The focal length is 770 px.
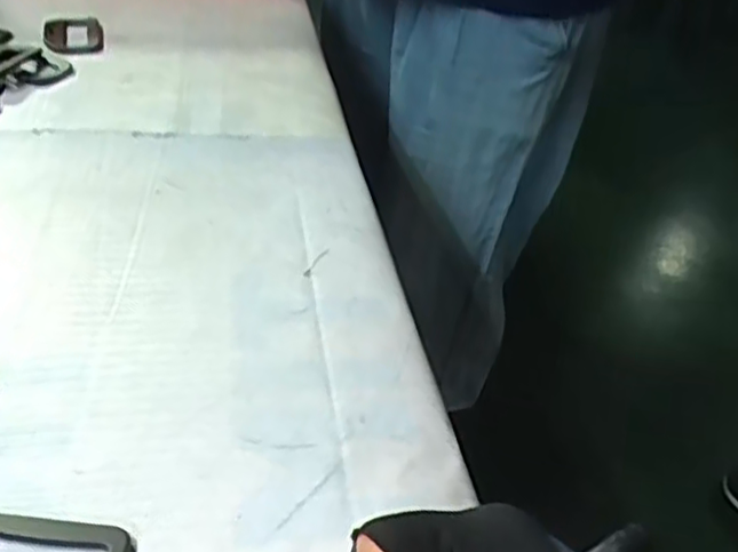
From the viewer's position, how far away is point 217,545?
292 millimetres

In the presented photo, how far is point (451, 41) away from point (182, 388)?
50.3 cm

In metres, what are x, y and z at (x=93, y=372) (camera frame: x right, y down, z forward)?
(-0.125, 0.044, 0.352)

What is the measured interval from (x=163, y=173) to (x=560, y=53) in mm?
445

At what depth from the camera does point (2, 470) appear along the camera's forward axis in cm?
30.5

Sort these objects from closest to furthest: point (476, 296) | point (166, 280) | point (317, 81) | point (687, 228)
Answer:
point (166, 280), point (317, 81), point (476, 296), point (687, 228)

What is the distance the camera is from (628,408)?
1.78 meters

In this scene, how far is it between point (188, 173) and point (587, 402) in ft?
5.03

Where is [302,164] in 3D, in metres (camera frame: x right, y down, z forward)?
(-0.043, -0.073, 0.499)

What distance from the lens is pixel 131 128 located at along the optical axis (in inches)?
20.67

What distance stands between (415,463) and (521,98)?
22.13 inches

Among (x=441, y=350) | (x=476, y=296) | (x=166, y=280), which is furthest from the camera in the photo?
(x=441, y=350)

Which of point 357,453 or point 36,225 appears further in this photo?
point 36,225

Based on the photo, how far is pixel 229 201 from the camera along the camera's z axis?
1.482 ft

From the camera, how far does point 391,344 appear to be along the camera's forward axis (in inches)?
15.21

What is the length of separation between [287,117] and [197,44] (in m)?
0.13

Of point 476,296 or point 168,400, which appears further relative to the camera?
point 476,296

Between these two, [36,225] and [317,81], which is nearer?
[36,225]

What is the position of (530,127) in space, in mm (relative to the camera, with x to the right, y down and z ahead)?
(176, -162, 838)

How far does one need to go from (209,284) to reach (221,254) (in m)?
0.02

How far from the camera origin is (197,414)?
1.102ft

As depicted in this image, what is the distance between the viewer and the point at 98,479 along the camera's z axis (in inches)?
12.17

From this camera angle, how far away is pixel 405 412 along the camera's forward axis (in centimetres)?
34.9
